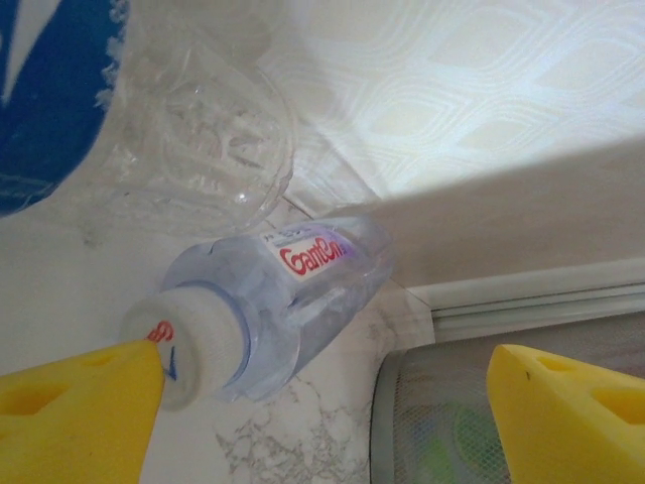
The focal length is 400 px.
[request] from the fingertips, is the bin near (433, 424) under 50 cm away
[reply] yes
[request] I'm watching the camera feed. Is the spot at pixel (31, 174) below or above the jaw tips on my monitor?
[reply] above
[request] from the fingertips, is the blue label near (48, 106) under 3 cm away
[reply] no
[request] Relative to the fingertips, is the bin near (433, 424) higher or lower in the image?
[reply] lower
